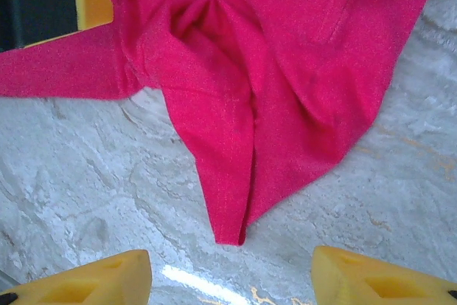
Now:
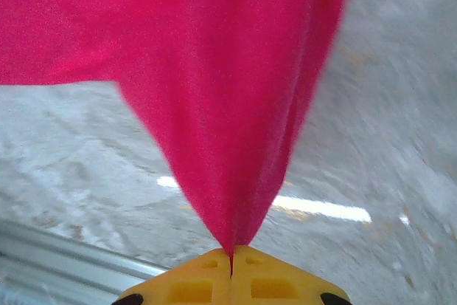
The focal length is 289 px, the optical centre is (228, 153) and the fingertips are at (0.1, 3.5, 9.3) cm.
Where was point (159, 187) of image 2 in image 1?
[186, 266]
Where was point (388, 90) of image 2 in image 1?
out of view
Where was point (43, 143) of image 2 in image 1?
[74, 191]
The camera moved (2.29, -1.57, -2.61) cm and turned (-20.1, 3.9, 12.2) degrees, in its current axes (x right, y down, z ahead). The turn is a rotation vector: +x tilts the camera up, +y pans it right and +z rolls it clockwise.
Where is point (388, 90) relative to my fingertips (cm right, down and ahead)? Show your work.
In image 1: out of view, so can't triangulate
Depth ≈ 17.8 cm
Right of the camera = (x − centre x) × depth / focal length = (388 − 228) × 17.8 / 289 = 9.9 cm
Down from the camera = (y − centre y) × depth / focal length = (90 − 153) × 17.8 / 289 = -3.9 cm
Offset = (right, down, depth) − fingertips = (9.9, -3.9, 17.8) − (0.1, 3.5, 9.3) = (9.8, -7.4, 8.5) cm
Between the fingers? no
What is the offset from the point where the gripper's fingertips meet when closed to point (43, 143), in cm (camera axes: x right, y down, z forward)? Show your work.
In image 1: (74, 191)
Lens distortion: small
With the camera's turn undone = (74, 191) rotated by (20.1, -3.9, -12.2) degrees = (50, 124)
Shift in y = 124 − 143 = -19 px
Pixels from centre = 124 − 153 = -29 px
Depth = (focal length × move down − pixels from centre × move ahead) / shift = (289 × (-1.57) − (-29) × (-2.61)) / (-19) = (-453.73 − 75.69) / (-19) = -529.42 / (-19) = 27.9 cm
Right of the camera ≈ -18.0 cm
Down from the camera ≈ -0.9 cm
Offset = (right, down, depth) − fingertips = (-18.0, -0.9, 27.9) − (0.1, 3.5, 9.3) = (-18.1, -4.4, 18.6) cm
Between the fingers? no
